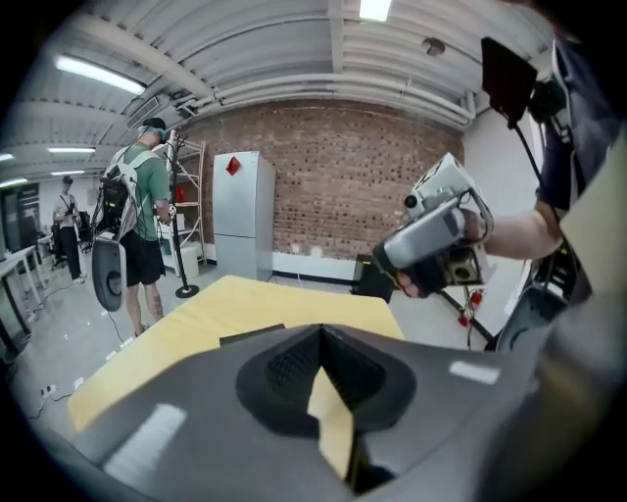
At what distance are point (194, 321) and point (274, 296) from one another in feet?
0.774

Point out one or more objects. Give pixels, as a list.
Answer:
- box [251, 335]
- green shirt [142, 215]

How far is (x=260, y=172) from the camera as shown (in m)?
1.280

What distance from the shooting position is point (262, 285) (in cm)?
49.7

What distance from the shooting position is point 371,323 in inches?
14.35

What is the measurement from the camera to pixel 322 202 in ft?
5.837

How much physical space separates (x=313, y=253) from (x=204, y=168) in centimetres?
216.0

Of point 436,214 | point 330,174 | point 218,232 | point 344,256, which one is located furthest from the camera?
point 344,256

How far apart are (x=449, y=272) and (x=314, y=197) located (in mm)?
1782

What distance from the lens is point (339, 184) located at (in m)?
1.702

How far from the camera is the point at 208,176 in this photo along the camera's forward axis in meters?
1.826

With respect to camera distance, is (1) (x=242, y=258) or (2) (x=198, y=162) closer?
(1) (x=242, y=258)

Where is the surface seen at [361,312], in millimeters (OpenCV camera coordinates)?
(130, 183, 410)

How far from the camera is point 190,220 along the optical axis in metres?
2.019

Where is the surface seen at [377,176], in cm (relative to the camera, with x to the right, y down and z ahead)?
(73.7, -90.0, 162.1)

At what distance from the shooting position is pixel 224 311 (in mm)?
340

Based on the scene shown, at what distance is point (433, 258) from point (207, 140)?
9.712 feet

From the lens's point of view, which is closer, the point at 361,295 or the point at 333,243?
the point at 361,295
